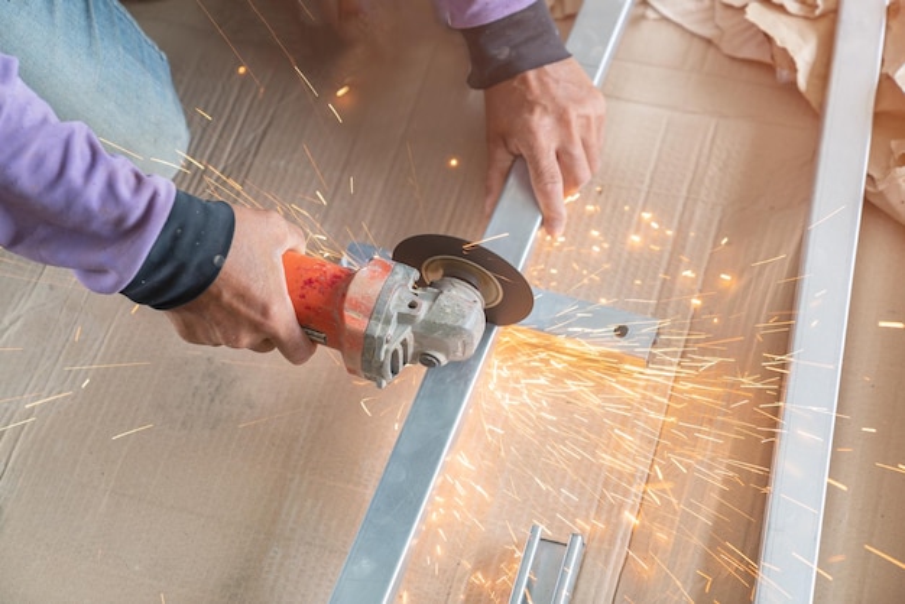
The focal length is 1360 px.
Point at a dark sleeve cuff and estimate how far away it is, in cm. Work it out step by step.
Pixel: (184, 253)
Endpoints: (148, 305), (221, 201)
Size in pixels = √((221 − 148)² + (305 − 201)²) = 127 px
Actual size ≈ 8.5 cm
Distance from the camera = focal length × actual size / size in pixels = 1360 × 8.5 / 127 = 91.0 cm
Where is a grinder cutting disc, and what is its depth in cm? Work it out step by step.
Pixel: (472, 272)
Endpoints: (405, 240), (532, 305)
Size in pixels = √((532 − 405)² + (305 − 240)²) = 143 px
Actual size ≈ 10.5 cm
Distance from the camera = focal length × actual size / size in pixels = 1360 × 10.5 / 143 = 99.9 cm
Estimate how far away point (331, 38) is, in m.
1.306
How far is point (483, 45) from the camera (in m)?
1.146
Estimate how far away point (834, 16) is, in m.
1.229
